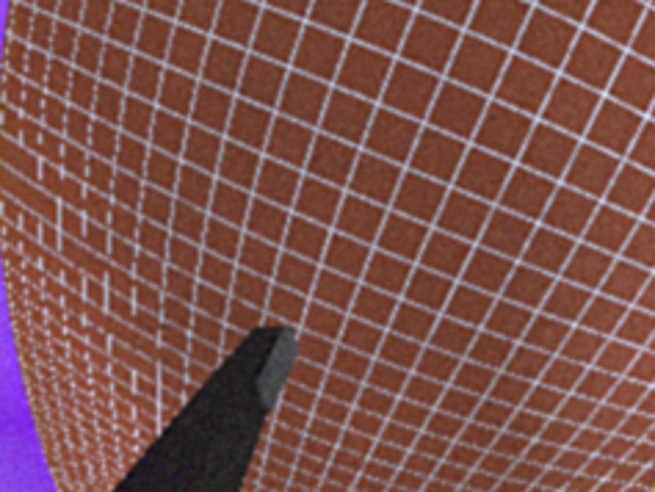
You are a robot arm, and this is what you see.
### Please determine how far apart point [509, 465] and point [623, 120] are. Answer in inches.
About 4.5 inches.

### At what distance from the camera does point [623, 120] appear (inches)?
Its depth is about 3.6 inches.

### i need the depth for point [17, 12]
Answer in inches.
Somewhere near 5.0 inches.

